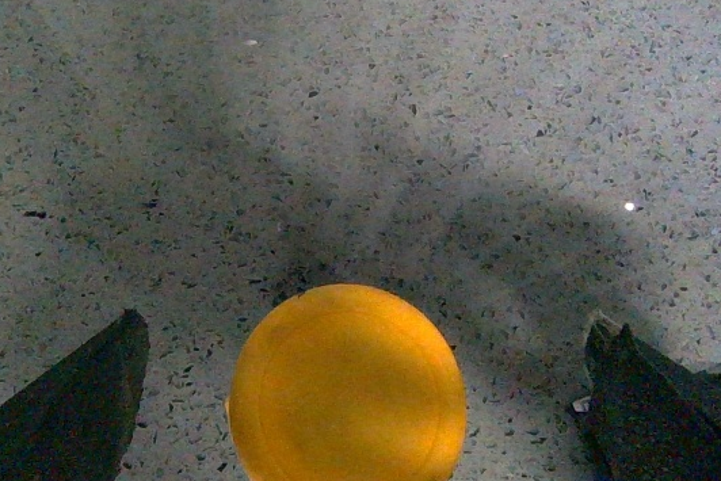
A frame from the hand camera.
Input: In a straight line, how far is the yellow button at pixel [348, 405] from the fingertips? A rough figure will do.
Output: around 2 centimetres
